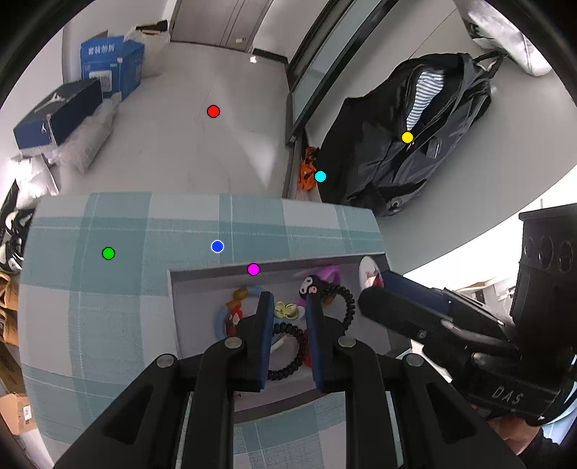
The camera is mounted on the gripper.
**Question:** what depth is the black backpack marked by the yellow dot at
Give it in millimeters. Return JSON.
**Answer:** {"answer_mm": 293}

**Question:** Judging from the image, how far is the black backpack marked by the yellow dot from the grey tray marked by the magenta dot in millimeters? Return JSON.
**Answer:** {"answer_mm": 327}

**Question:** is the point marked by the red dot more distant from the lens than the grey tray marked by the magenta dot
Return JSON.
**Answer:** {"answer": true}

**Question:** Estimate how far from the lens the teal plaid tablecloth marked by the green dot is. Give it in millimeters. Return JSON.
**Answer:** {"answer_mm": 146}

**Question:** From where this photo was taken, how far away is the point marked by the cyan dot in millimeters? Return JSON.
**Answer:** {"answer_mm": 530}

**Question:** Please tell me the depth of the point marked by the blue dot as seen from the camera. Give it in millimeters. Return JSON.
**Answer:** {"answer_mm": 194}

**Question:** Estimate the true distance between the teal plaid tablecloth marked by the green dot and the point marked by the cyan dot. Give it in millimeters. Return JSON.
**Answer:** {"answer_mm": 484}

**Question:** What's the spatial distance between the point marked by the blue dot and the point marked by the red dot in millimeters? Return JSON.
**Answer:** {"answer_mm": 1023}

